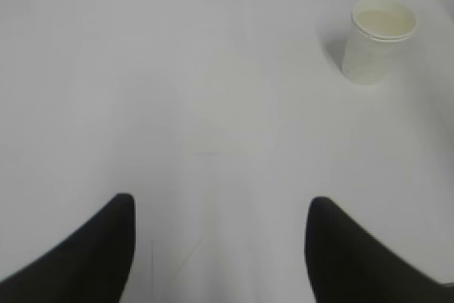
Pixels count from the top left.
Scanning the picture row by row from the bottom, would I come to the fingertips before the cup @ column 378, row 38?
Yes.
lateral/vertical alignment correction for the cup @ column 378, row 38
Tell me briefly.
It needs 167 mm to the right and 3 mm up.
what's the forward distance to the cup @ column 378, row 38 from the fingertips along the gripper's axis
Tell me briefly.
Approximately 304 mm.
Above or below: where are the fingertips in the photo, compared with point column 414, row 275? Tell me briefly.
The fingertips appear above point column 414, row 275 in the photo.
